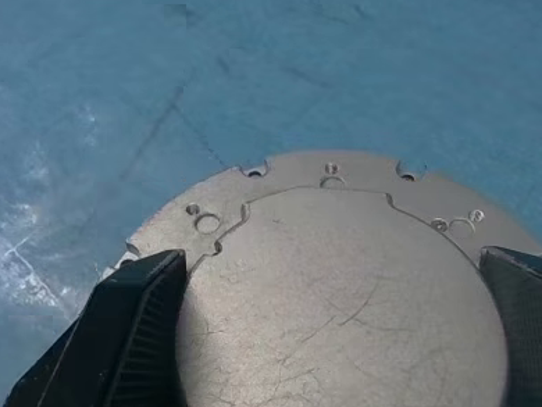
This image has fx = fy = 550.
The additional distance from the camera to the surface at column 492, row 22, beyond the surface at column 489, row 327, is 4 inches.
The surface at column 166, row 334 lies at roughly 3 inches from the camera.
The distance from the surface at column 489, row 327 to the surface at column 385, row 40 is 5 inches.
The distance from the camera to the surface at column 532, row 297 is 3 inches.
